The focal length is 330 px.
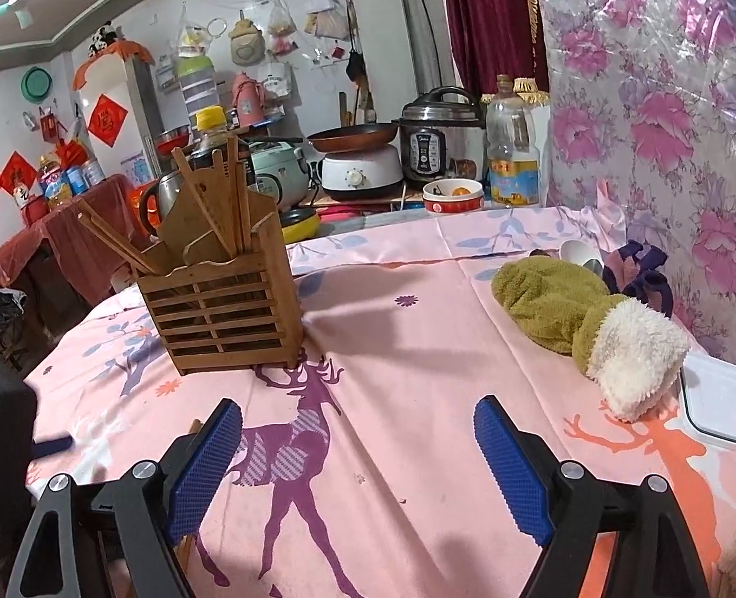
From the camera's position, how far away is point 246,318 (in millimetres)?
289

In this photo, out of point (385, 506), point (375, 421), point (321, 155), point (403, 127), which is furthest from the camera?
point (321, 155)

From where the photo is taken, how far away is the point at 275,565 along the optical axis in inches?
5.54

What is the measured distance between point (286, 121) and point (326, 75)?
44.7 centimetres

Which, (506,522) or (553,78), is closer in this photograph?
(506,522)

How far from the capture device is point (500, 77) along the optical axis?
1.681 feet

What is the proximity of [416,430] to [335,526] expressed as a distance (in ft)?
0.288

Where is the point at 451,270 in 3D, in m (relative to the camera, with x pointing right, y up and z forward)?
(0.110, 0.038, 0.428)

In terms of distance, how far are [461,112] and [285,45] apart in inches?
72.06

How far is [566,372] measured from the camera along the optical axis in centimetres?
24.0

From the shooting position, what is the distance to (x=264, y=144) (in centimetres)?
86.5

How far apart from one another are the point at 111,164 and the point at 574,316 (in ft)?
9.317

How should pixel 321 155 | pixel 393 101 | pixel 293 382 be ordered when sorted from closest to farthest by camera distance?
pixel 293 382 < pixel 321 155 < pixel 393 101

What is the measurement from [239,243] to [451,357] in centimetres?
20.5

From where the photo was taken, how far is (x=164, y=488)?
0.060m

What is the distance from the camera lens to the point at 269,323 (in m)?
0.296

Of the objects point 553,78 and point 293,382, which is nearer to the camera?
point 293,382

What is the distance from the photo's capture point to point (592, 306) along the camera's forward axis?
22.4cm

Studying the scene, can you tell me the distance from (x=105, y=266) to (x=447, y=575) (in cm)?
210.6

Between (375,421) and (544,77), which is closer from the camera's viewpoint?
(375,421)

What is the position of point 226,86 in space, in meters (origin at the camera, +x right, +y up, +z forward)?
(-0.980, 1.512, 1.854)

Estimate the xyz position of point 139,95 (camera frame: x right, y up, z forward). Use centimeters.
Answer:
(-164.1, 151.8, 166.3)

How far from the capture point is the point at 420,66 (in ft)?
5.835
